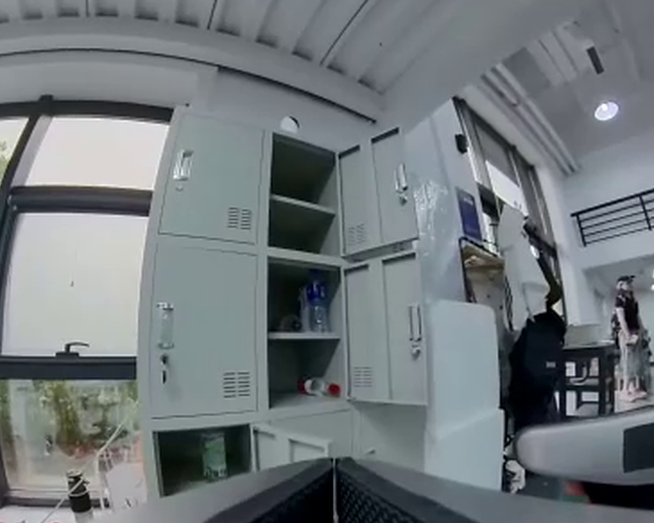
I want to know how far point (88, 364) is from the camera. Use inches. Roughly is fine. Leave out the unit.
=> 37
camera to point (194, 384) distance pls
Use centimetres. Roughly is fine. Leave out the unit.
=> 56
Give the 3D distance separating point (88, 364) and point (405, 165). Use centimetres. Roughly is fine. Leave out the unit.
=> 152
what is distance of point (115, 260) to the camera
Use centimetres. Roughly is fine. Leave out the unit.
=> 116
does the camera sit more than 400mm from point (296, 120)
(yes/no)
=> yes
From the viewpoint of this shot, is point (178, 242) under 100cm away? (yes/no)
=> yes
